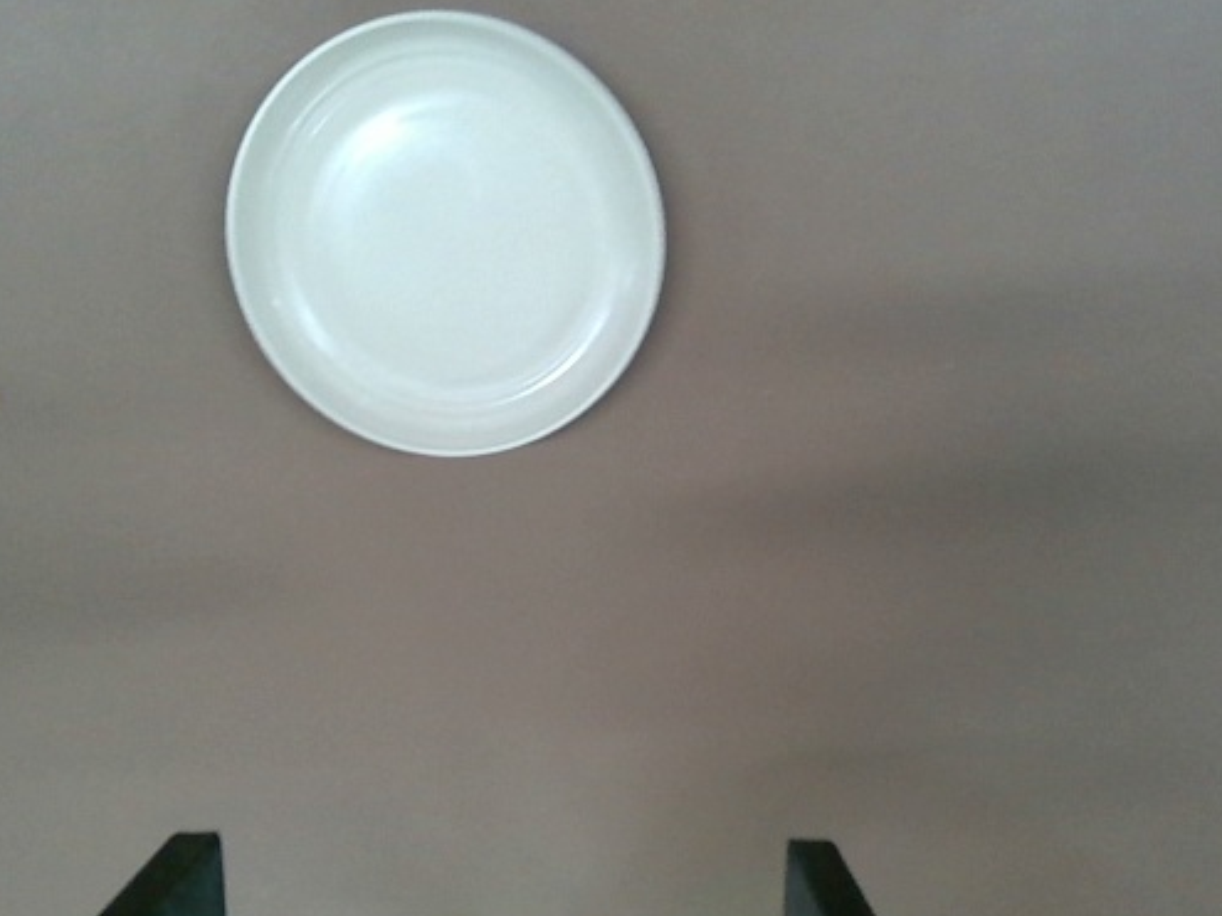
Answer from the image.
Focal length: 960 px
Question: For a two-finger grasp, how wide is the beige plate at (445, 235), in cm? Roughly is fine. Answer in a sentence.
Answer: The real-world width of the beige plate at (445, 235) is close to 20 cm.

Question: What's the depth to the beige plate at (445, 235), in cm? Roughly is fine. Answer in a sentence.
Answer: From where the picture was taken, the beige plate at (445, 235) is about 45 cm away.

